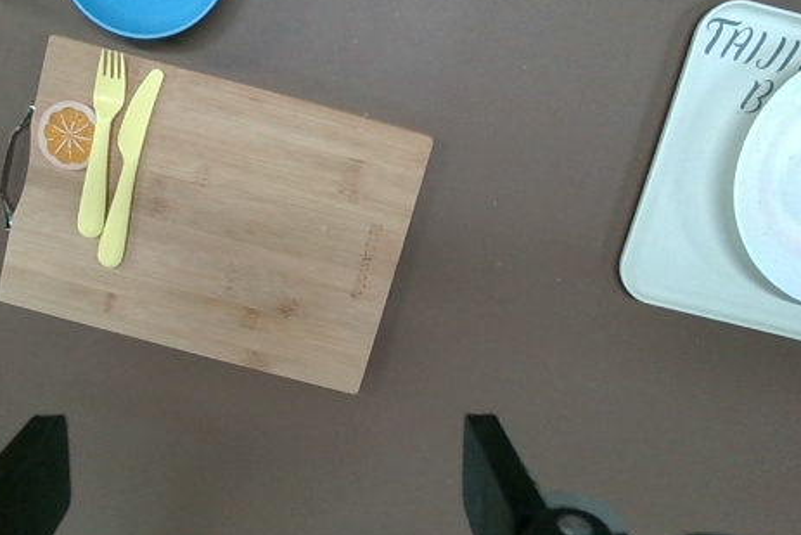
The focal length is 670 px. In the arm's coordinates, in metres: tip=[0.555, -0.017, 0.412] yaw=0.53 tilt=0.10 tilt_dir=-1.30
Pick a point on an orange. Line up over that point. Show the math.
Orange: at (68, 123)
Spot straight below the gripper: (310, 159)
Offset right in the image ≈ -0.200 m
Offset up in the image ≈ 0.034 m
Image right, in the arm's axes = (cos(yaw), sin(yaw)) = (cos(0.53), sin(0.53)) = (0.863, 0.506)
Image up, in the arm's axes = (-sin(yaw), cos(yaw)) = (-0.506, 0.863)
Move = offset right * image right + offset up * image up = -0.200 * (0.863, 0.506) + 0.034 * (-0.506, 0.863) = (-0.190, -0.072) m
Target = tip + move = (0.555, -0.017) + (-0.190, -0.072) = (0.365, -0.089) m
Distance to move = sqrt((-0.190)^2 + (-0.072)^2) = 0.203 m
Lined up before the move (within 0.02 m)? 0.203 >= 0.02, so no
